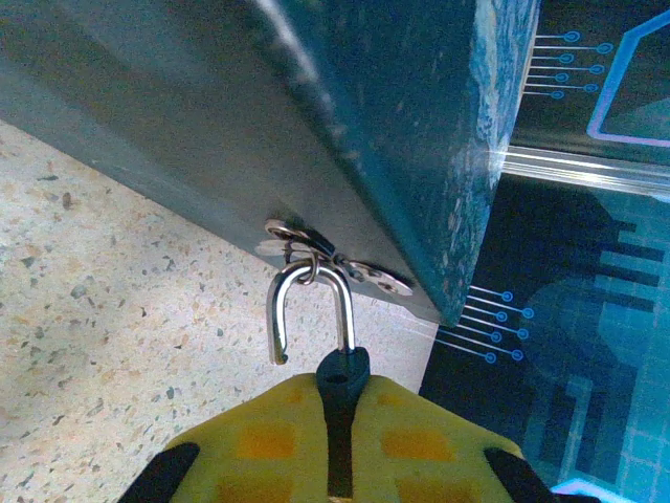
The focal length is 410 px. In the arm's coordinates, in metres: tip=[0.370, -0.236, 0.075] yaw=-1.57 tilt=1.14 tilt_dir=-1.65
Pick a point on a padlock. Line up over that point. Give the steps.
Padlock: at (342, 315)
Spot straight below the gripper: (143, 322)
Offset right in the picture ~ 0.012 m
Offset up in the picture ~ 0.014 m
Picture right, in the arm's axes = (cos(yaw), sin(yaw)) = (cos(-1.57), sin(-1.57)) = (0.001, -1.000)
Picture up, in the arm's axes = (-sin(yaw), cos(yaw)) = (1.000, 0.001)
Move = offset right * picture right + offset up * picture up = 0.012 * (0.001, -1.000) + 0.014 * (1.000, 0.001) = (0.014, -0.012) m
New position = tip + move = (0.370, -0.236) + (0.014, -0.012) = (0.384, -0.248) m
Distance to move = sqrt(0.014**2 + (-0.012)**2) = 0.018 m
Lined up already (within 0.02 m)? 0.018 < 0.02, so yes
